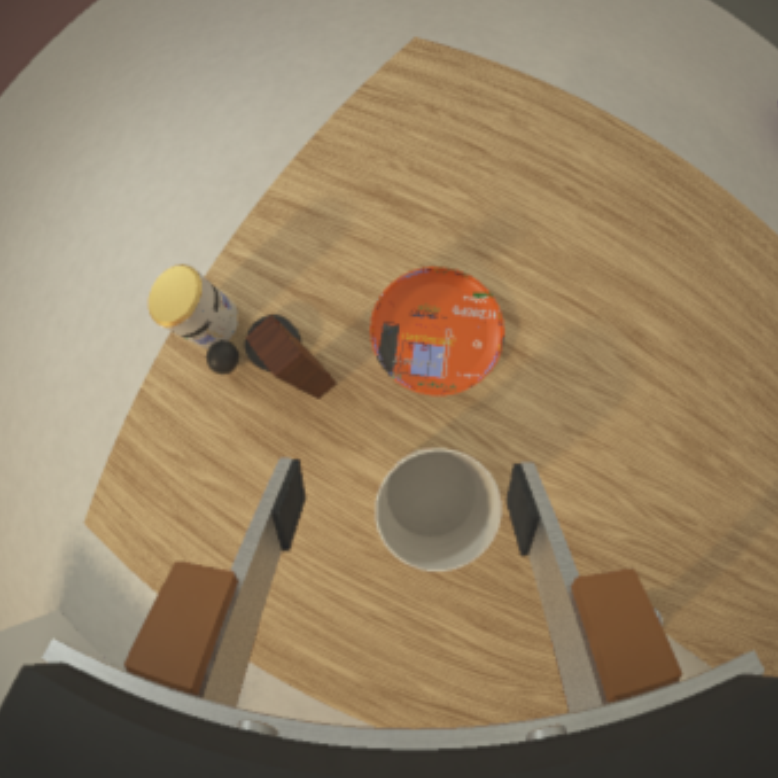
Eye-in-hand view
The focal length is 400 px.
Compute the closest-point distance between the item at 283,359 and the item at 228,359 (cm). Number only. 7.2
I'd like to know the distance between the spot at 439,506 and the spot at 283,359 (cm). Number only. 24.8
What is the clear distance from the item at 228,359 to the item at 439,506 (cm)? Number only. 22.5
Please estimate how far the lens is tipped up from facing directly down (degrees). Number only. 9
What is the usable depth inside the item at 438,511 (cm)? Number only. 12.4
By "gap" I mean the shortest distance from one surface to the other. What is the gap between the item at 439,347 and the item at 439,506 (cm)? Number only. 5.9
